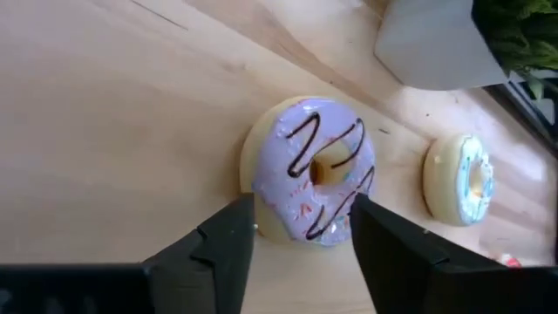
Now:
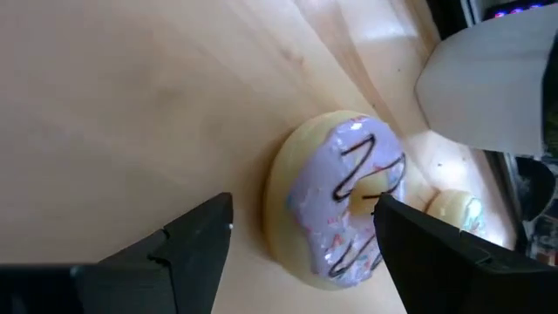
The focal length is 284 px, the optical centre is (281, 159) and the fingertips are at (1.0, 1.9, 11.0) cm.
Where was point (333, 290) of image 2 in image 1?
[317, 250]
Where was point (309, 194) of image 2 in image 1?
[267, 176]
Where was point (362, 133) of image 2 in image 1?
[304, 115]
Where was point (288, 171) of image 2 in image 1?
[248, 163]
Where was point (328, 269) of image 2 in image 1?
[304, 233]
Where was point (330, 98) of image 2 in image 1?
[282, 89]
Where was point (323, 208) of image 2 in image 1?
[284, 185]
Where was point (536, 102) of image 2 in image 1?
[477, 35]
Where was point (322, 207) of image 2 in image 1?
[281, 184]
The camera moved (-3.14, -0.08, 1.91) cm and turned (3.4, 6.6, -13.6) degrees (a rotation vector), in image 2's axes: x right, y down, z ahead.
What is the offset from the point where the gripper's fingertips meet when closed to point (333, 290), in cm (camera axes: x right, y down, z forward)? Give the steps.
In image 1: (317, 250)
Lens distortion: small
Without the rotation = (317, 250) rotated by (-3.4, -6.6, 13.6) degrees = (260, 271)
Shift in x = 260 − 333 = -73 px
Pixels from centre = 260 − 281 = -21 px
Depth = (focal length × move right − pixels from centre × move ahead) ÷ shift = (284 × (-3.14) − (-21) × 1.91) ÷ (-73) = (-891.76 − (-40.11)) ÷ (-73) = -851.65 ÷ (-73) = 11.7 cm
Right of the camera = (x − centre x) × depth ÷ focal length = (333 − 281) × 11.7 ÷ 284 = 2.1 cm
Down from the camera = (y − centre y) × depth ÷ focal length = (290 − 159) × 11.7 ÷ 284 = 5.4 cm
Offset = (right, down, depth) − fingertips = (2.1, 5.4, 11.7) − (1.0, 1.9, 11.0) = (1.1, 3.5, 0.7) cm
Between the fingers? no
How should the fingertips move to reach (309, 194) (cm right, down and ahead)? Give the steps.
In image 1: (267, 176)
Lens distortion: small
Without the rotation = (267, 176) rotated by (-3.4, -6.6, 13.6) degrees = (228, 185)
Shift in x = 228 − 309 = -81 px
Pixels from centre = 228 − 281 = -53 px
Depth = (focal length × move right − pixels from centre × move ahead) ÷ shift = (284 × (-3.14) − (-53) × 1.91) ÷ (-81) = (-891.76 − (-101.23)) ÷ (-81) = -790.53 ÷ (-81) = 9.8 cm
Right of the camera = (x − centre x) × depth ÷ focal length = (309 − 281) × 9.8 ÷ 284 = 1.0 cm
Down from the camera = (y − centre y) × depth ÷ focal length = (194 − 159) × 9.8 ÷ 284 = 1.2 cm
Offset = (right, down, depth) − fingertips = (1.0, 1.2, 9.8) − (1.0, 1.9, 11.0) = (0.0, -0.7, -1.2) cm
Between the fingers? maybe
